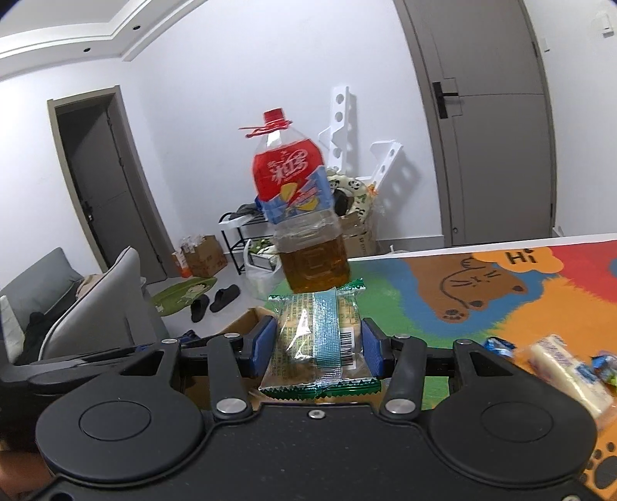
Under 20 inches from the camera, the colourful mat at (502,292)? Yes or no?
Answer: yes
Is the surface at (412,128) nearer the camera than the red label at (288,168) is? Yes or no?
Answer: no
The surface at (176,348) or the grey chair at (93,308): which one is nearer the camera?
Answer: The surface at (176,348) is nearer the lens.
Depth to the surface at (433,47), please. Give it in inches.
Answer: Roughly 50.6 inches.
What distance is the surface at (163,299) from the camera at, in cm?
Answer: Somewhere near 228.9 centimeters.
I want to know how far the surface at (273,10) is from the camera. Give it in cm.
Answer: Estimated at 142.5 centimeters.
